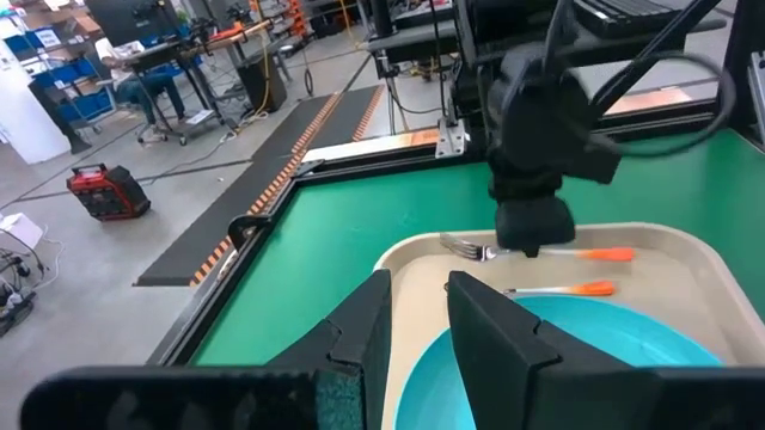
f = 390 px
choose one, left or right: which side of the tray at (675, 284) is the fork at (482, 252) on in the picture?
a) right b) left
b) left
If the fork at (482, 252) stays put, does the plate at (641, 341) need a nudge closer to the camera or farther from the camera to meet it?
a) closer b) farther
b) farther
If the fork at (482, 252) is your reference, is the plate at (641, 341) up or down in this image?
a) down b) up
a) down
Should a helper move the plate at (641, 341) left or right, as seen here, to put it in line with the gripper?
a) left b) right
a) left
